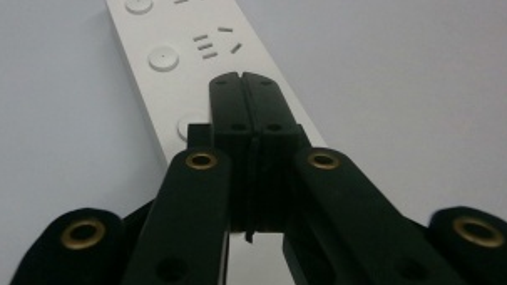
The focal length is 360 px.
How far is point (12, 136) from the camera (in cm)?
19.4
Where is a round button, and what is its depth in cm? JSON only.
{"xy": [139, 2], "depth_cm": 20.2}
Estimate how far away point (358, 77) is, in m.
0.216
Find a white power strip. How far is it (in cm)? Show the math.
Location: (191, 41)
Edges: (139, 91), (262, 43)
Size in pixels = √((262 - 139)² + (91 - 43)²) = 132 px
Real size ≈ 6.8 cm
Depth = focal length × real size / size in pixels = 360 × 6.8 / 132 = 18.5 cm
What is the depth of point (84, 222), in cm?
6.4
